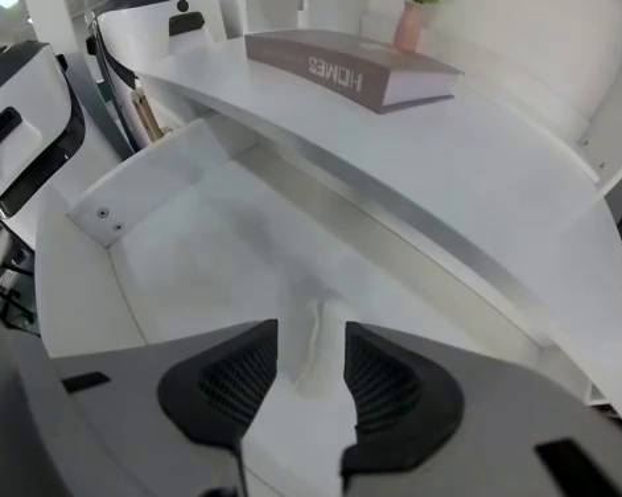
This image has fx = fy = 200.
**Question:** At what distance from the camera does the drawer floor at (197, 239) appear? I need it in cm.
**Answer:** 25.0 cm

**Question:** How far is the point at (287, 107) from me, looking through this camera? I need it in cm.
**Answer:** 14.3 cm

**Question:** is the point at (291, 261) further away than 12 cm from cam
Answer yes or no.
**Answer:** yes

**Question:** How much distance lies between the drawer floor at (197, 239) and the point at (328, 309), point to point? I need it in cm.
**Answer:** 19.2 cm

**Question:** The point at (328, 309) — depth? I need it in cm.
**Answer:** 22.0 cm

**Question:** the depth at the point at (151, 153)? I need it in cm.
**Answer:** 20.2 cm

